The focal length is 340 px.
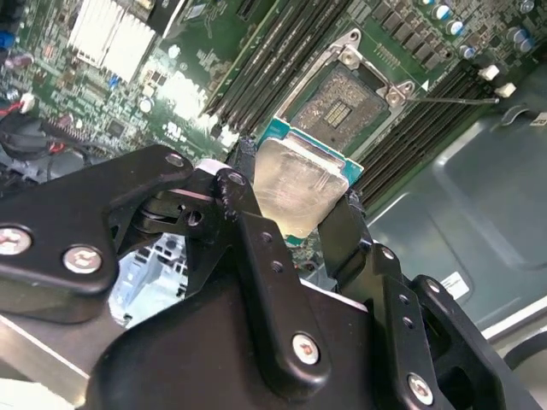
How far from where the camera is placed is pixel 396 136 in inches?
10.42

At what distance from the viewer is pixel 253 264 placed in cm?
7.5

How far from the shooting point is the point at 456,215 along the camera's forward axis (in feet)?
0.772

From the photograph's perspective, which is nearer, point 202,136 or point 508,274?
point 508,274

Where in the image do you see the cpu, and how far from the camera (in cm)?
(299, 183), 14.4 cm

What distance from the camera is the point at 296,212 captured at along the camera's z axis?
152 millimetres

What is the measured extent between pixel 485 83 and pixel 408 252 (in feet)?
0.432

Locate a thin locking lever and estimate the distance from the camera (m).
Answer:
[452,100], 0.250 m

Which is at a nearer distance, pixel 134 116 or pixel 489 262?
pixel 489 262

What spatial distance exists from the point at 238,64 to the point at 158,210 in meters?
0.170

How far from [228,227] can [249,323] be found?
0.101 feet

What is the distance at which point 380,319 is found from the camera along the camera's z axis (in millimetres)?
85

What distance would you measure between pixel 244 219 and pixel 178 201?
25 mm

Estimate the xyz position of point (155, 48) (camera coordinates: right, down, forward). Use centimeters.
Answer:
(-8.0, -10.8, 23.4)

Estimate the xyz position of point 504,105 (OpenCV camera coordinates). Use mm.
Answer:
(173, -73, 249)

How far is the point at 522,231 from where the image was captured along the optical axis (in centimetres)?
19.2

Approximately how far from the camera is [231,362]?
6.0cm

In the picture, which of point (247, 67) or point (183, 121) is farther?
point (183, 121)

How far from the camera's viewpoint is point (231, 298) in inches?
2.87
